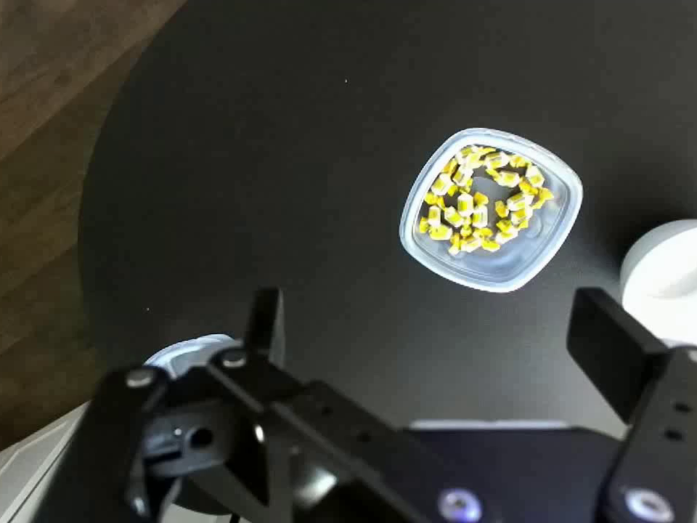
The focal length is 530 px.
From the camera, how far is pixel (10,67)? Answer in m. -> 1.421 meters.
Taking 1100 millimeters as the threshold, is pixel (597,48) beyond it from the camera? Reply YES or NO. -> NO.
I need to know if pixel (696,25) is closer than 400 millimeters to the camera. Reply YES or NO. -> NO.
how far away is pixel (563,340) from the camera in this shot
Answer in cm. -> 71.0 centimeters.
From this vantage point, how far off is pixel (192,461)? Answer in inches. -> 4.4 inches.
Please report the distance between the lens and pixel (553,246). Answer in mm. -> 607 millimeters.
